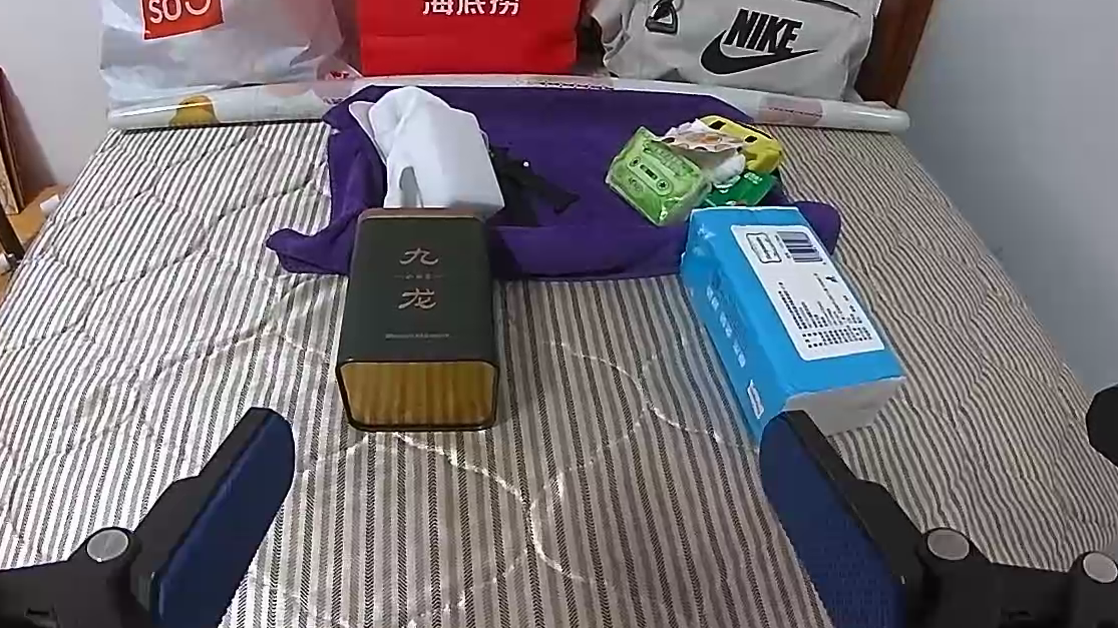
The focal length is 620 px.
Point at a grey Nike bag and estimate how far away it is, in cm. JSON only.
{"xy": [739, 16], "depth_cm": 59.1}
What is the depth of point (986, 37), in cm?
60.0
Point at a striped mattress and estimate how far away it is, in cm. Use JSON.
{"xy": [438, 532], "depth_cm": 28.2}
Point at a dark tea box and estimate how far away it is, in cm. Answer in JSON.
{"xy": [423, 322], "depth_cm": 30.3}
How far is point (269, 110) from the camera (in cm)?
53.7
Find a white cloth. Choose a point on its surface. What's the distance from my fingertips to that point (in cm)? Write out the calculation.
Where the fingertips would meet: at (526, 406), depth ≈ 13.1 cm
White cloth: at (428, 146), depth ≈ 41.5 cm
Ahead = object depth − fingertip depth = 41.5 − 13.1 = 28.4 cm
Right of the fingertips ≈ -6.7 cm
Down from the fingertips ≈ -10.3 cm
Straight-line distance = √(ahead² + right² + down²) = √(28.4² + (-6.7)² + (-10.3)²) = 30.9 cm
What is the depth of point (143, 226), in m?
0.430
